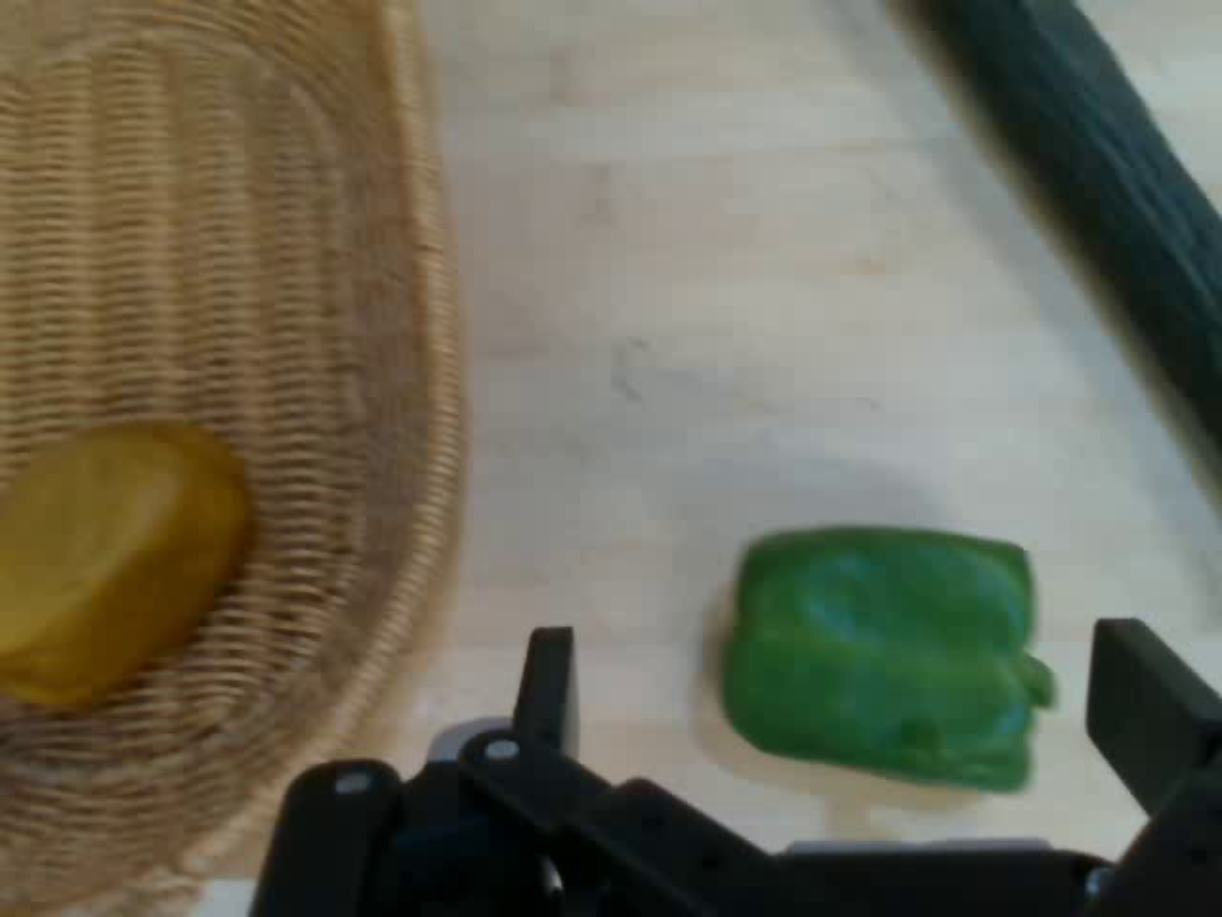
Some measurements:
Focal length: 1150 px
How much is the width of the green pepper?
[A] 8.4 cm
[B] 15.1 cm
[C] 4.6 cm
A
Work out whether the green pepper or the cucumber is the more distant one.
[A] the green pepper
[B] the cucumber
B
